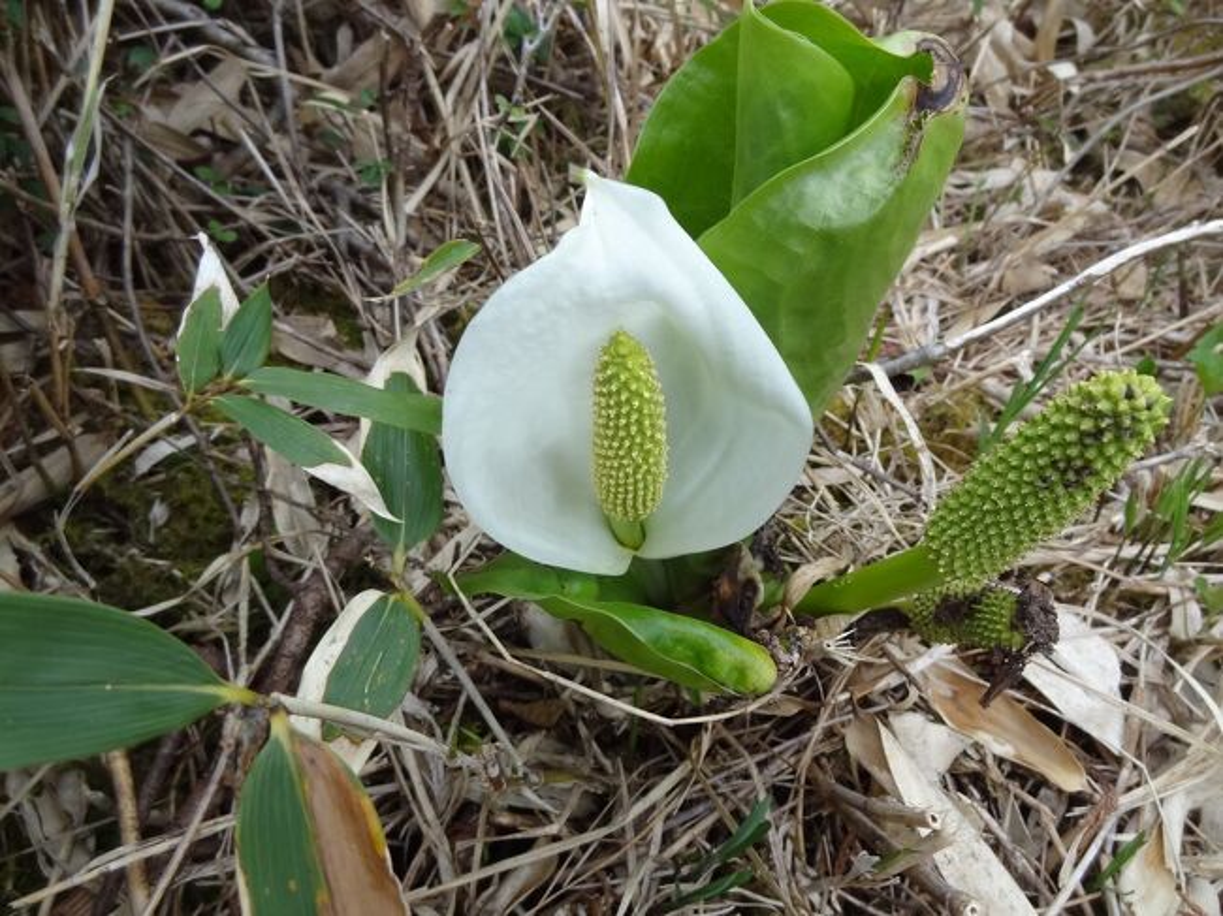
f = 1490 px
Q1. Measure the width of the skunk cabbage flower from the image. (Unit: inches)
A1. Something like 3.9 in.

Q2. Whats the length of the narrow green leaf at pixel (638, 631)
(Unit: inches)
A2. Roughly 3.5 in.

